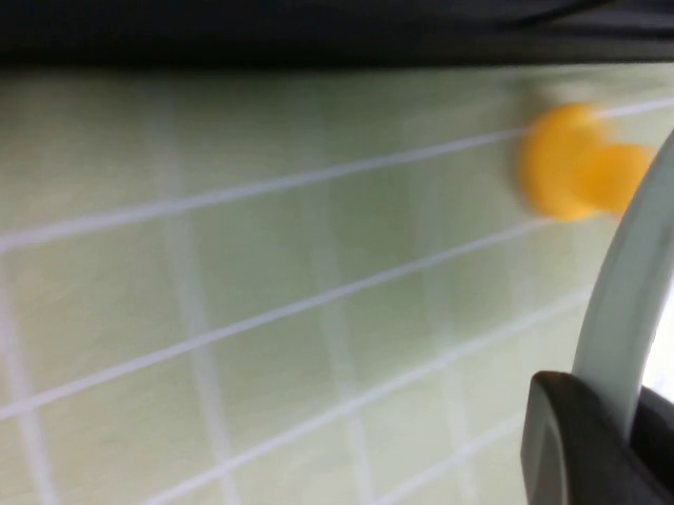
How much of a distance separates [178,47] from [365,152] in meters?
0.082

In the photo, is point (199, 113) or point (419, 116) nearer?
point (199, 113)

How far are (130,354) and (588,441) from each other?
0.458 ft

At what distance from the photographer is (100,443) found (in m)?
0.185

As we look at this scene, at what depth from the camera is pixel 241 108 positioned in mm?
210

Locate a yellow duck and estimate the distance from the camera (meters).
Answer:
[575,169], 0.260 meters

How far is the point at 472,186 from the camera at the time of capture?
0.274m

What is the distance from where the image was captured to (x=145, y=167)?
0.192m

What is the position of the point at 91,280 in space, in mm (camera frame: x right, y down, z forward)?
(-69, 6, 183)

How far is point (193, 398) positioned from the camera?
201 mm

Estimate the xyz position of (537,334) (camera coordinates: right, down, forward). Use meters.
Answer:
(0.095, 0.034, 0.298)

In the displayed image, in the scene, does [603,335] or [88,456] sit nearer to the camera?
[603,335]

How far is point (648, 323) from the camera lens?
9.5cm

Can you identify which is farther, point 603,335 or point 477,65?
point 477,65

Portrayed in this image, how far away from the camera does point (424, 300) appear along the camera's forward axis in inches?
10.14

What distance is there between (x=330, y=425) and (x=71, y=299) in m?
0.101

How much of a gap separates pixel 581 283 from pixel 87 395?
238mm

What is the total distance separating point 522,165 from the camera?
293mm
